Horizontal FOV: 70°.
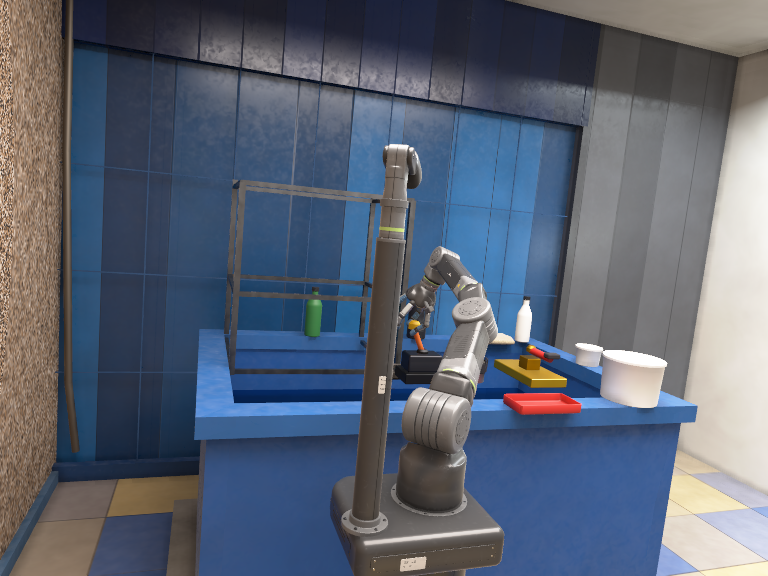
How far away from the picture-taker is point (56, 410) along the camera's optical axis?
107.37 inches

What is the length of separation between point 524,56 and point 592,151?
71.9 centimetres

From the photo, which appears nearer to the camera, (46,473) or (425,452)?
(425,452)

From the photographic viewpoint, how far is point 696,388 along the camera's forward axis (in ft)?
12.50

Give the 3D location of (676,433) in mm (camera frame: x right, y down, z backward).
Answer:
(1035, 515, -1949)

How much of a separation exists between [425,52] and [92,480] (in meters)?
2.81

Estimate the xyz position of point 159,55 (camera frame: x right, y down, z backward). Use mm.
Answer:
(-1070, -1108, -2625)

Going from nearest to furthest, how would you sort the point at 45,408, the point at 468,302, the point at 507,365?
the point at 468,302 < the point at 507,365 < the point at 45,408

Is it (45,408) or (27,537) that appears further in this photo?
(45,408)

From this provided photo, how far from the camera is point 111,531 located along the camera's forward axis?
235.3 centimetres

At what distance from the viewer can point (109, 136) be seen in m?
2.64

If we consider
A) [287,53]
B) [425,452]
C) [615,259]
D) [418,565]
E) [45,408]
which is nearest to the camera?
[418,565]

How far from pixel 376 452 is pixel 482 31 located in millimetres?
2740

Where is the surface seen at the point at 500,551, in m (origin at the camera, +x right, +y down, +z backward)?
(0.227, 0.513, -1.072)

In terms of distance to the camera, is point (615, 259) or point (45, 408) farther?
point (615, 259)

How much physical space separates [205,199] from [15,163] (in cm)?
94.6

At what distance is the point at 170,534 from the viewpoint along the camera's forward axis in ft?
7.78

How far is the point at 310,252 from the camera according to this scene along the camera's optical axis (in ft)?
9.91

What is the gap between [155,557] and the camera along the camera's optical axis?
86.94 inches

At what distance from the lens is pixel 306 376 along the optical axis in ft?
8.14

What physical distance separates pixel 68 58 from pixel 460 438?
2467 millimetres

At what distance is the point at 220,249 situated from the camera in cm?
287.4

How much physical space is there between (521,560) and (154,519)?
1.63m
